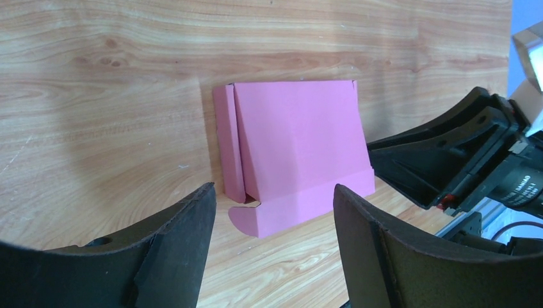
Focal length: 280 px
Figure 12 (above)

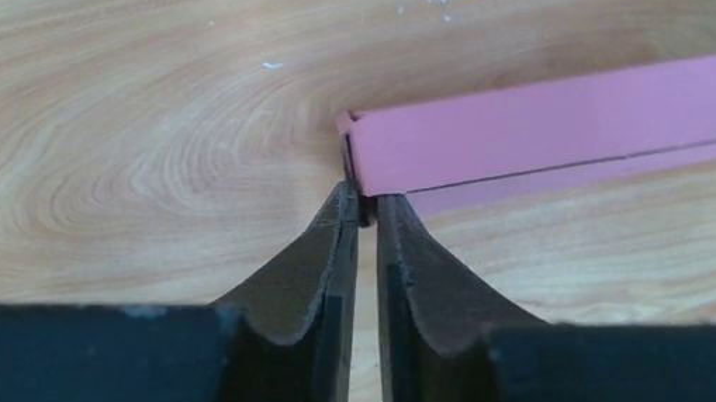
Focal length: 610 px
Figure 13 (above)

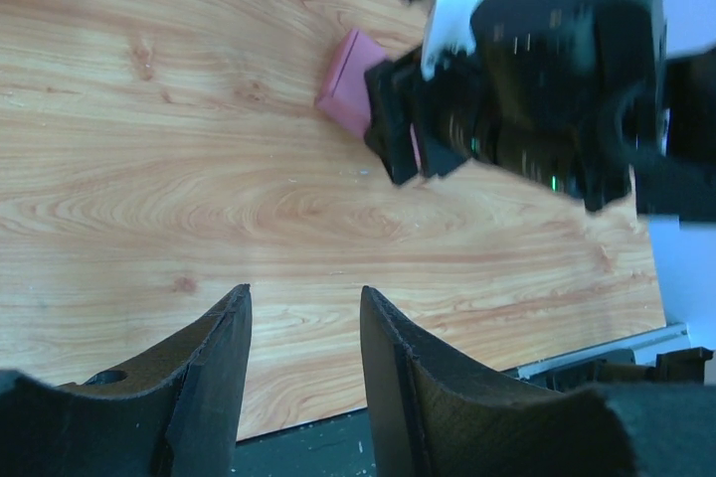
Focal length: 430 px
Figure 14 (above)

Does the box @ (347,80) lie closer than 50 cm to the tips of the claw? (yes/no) yes
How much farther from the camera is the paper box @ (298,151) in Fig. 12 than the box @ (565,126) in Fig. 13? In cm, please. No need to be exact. 5 cm
